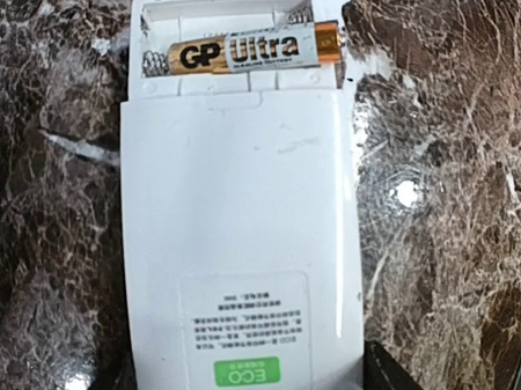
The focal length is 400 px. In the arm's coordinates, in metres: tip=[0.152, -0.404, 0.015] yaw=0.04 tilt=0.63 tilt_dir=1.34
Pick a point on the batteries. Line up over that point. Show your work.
Batteries: at (243, 51)
Spot straight below the gripper: (253, 364)
Error right in the picture: about -0.003 m
Error up in the picture: about 0.077 m
Picture right, in the arm's axes = (cos(yaw), sin(yaw)) = (cos(0.04), sin(0.04)) = (0.999, 0.040)
Picture up, in the arm's axes = (-sin(yaw), cos(yaw)) = (-0.040, 0.999)
Move = error right * picture right + error up * picture up = -0.003 * (0.999, 0.040) + 0.077 * (-0.040, 0.999) = (-0.006, 0.077) m
Target = tip + move = (0.152, -0.404) + (-0.006, 0.077) = (0.146, -0.327) m
Distance to move = sqrt((-0.006)^2 + 0.077^2) = 0.077 m
Lined up already (within 0.02 m)? 0.077 >= 0.02, so no
